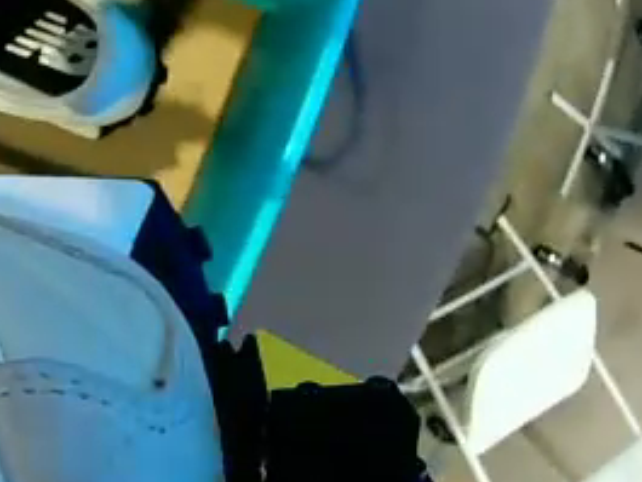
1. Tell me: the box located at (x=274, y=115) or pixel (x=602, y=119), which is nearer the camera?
box located at (x=274, y=115)
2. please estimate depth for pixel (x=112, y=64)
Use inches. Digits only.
7.2
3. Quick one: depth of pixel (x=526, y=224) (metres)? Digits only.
1.514
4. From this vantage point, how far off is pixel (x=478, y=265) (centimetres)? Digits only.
148.9
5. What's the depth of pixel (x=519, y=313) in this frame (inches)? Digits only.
65.2
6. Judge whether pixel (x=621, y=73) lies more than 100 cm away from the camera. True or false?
true
